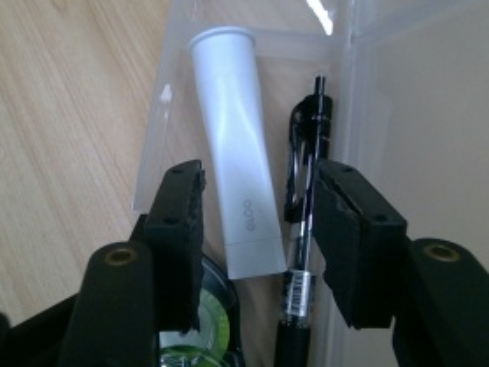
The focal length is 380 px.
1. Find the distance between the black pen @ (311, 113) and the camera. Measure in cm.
14.9 cm, roughly.
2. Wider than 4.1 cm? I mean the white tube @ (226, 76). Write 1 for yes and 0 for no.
0
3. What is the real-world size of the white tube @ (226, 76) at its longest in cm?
Approximately 8.9 cm.
